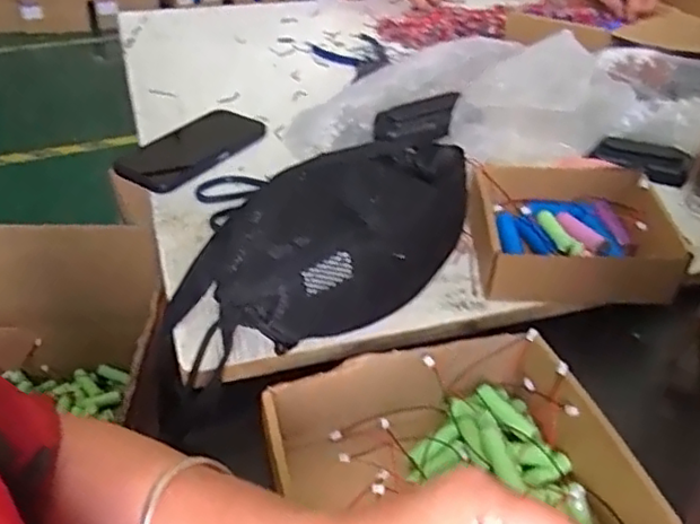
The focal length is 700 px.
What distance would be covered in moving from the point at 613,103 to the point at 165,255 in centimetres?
47.6

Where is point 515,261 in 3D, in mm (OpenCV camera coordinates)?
(135, 0, 571)

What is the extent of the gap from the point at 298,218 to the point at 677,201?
1.364ft

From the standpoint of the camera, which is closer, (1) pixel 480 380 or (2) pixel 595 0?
(1) pixel 480 380

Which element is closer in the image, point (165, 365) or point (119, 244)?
point (165, 365)

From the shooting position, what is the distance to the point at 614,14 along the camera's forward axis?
1061 mm

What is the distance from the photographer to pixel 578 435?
46.2cm

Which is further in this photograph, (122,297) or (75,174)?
(75,174)

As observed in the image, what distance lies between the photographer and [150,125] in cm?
82.0

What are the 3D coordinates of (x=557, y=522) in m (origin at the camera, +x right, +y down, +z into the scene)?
(0.078, 0.098, 0.263)

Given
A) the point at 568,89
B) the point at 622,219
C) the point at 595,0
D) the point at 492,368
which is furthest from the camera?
the point at 595,0

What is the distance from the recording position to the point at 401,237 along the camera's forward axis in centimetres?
54.4

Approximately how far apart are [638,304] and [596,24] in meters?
0.535

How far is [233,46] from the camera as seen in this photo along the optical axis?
3.441 ft

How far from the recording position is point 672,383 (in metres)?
0.563

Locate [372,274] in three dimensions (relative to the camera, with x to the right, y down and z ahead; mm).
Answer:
(17, 10, 538)

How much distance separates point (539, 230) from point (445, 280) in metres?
0.105

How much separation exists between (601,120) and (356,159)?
1.044ft

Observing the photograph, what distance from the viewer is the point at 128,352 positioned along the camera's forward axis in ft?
2.807

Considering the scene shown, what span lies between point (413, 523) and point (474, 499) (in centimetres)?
2.7

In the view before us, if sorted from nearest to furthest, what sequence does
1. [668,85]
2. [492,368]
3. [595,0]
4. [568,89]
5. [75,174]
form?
[492,368] → [568,89] → [668,85] → [595,0] → [75,174]

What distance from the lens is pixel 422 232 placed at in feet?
1.808

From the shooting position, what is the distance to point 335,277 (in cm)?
50.6
